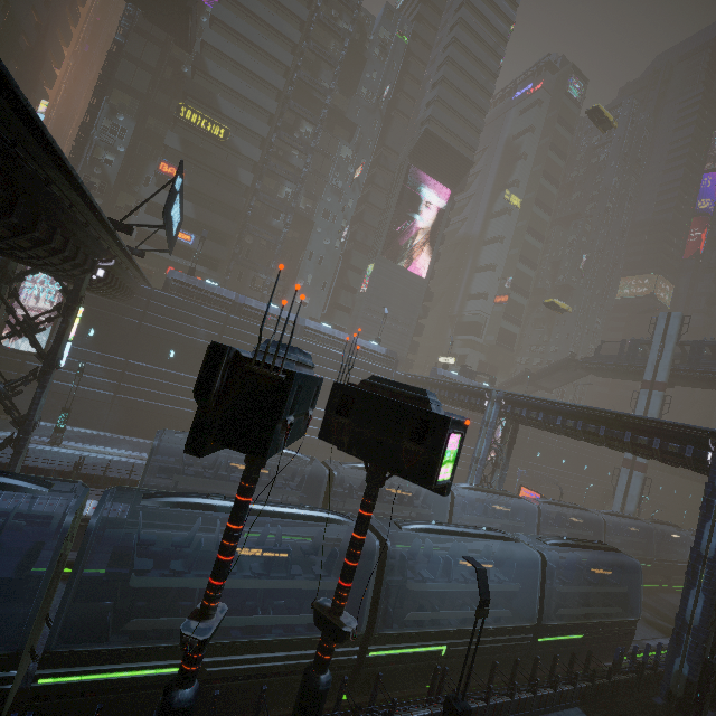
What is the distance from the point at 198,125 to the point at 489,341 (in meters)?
57.0

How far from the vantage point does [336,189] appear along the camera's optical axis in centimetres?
4819

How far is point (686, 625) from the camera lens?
15711 mm

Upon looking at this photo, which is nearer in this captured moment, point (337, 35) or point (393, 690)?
point (393, 690)

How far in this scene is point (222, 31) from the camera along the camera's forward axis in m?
38.6

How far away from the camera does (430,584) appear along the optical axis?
40.6 ft

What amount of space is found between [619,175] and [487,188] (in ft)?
92.2

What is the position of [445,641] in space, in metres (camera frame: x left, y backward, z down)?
(-3.08, -12.55, 9.94)

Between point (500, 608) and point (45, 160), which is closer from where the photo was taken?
point (45, 160)

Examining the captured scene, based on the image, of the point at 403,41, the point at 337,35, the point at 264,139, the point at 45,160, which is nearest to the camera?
the point at 45,160

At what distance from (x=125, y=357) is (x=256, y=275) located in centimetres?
1984

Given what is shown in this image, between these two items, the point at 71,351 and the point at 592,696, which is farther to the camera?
the point at 71,351

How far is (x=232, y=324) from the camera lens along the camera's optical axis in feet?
104

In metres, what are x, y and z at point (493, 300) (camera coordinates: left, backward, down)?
(-27.10, -71.38, -11.49)

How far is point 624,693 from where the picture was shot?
50.0 ft

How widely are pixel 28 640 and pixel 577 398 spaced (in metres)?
87.6

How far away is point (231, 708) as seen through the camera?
9.56 m

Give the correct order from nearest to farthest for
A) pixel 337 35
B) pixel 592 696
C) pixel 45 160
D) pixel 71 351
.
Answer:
pixel 45 160
pixel 592 696
pixel 71 351
pixel 337 35

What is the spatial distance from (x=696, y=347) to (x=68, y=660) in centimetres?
5273

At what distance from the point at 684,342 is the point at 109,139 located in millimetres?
64012

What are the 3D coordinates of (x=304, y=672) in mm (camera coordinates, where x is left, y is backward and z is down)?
(1003, -6758, 5945)

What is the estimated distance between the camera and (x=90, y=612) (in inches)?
383

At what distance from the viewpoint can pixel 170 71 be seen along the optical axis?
39125 millimetres
